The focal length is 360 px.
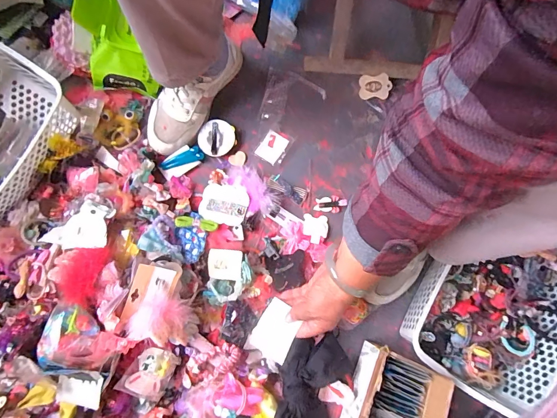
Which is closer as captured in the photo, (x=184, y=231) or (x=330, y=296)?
(x=330, y=296)

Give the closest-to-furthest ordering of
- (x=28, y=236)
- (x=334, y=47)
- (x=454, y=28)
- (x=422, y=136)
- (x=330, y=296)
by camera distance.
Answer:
(x=454, y=28)
(x=422, y=136)
(x=330, y=296)
(x=28, y=236)
(x=334, y=47)

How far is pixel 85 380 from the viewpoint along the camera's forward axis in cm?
46.5

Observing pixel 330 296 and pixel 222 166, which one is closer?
pixel 330 296

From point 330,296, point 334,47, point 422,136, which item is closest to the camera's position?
point 422,136

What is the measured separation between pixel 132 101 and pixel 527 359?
2.451 feet

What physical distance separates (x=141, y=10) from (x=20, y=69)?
0.349m

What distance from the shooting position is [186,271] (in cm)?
54.2

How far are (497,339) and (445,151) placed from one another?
41.1 cm

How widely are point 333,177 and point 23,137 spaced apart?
0.526m

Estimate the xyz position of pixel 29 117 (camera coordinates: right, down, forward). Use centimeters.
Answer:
(-44.1, -16.3, 61.3)

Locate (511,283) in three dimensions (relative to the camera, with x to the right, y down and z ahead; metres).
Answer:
(0.349, 0.112, 0.549)

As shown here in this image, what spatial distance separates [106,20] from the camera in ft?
1.766

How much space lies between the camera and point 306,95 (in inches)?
25.95

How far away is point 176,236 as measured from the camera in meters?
0.563

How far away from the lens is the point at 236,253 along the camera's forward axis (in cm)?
54.6

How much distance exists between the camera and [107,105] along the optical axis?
1.937 feet

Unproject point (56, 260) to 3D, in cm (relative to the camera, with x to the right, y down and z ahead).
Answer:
(-31.6, 7.4, 49.3)

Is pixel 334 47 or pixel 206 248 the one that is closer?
pixel 206 248

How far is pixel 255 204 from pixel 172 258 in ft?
0.506

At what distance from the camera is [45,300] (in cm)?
52.3

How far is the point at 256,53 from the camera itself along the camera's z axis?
667mm

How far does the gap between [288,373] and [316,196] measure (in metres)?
0.287
